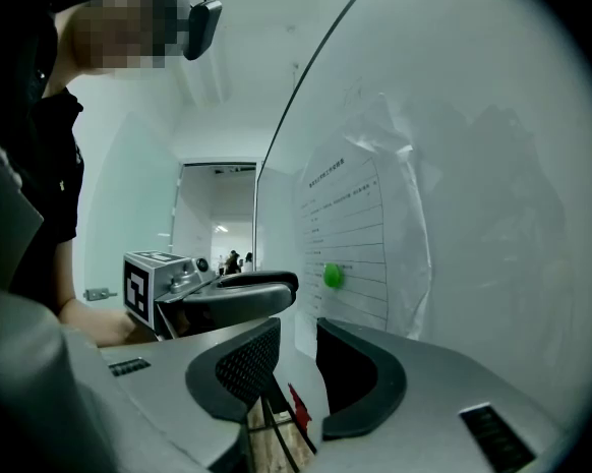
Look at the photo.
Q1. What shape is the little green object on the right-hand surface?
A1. It looks rounded, like a small ball or knob.

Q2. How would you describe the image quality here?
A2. Wide-angle distortion, dark corners, slightly soft

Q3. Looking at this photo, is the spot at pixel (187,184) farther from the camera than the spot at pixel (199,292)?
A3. Yes

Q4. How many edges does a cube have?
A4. A cube has 12 edges.

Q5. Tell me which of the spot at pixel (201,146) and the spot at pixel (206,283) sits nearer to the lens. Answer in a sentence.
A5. Looking at the spot at pixel (201,146) and the spot at pixel (206,283), the camera sits closer to the spot at pixel (206,283).

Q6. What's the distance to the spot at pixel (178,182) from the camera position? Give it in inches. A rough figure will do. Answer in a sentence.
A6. From the viewpoint of this photo, the spot at pixel (178,182) is 55 inches away.

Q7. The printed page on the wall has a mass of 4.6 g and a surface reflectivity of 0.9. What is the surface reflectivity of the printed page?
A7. The printed page has a surface reflectivity of 0.9.

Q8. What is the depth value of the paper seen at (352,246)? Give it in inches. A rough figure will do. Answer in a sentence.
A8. In camera coordinates, the paper seen at (352,246) has a depth of 6 inches.

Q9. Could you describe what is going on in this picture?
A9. A gripper with dark, textured jaws points into a pale room, beside a white surface that has a printed page and a small green item on it. A person in dark clothing stands on the left near another device carrying a black-and-white square marker. Through an opening in the back, a few people can be seen far off.

